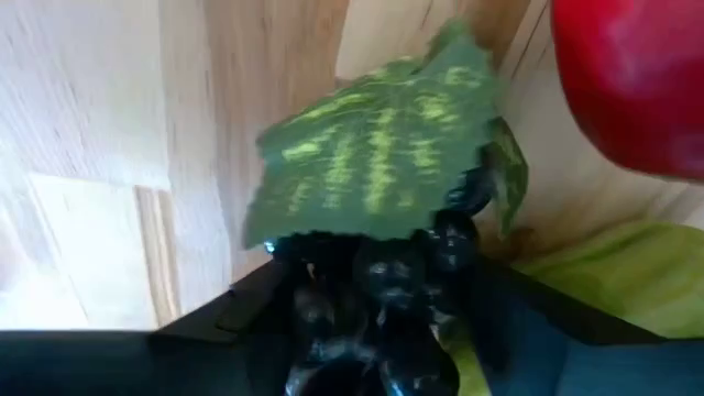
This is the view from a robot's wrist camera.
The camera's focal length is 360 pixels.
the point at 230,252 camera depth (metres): 0.136
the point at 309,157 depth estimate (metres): 0.076
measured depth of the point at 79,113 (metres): 0.100
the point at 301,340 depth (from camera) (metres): 0.084
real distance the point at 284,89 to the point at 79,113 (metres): 0.059
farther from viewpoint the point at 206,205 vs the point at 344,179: point at 206,205
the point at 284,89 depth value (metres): 0.098
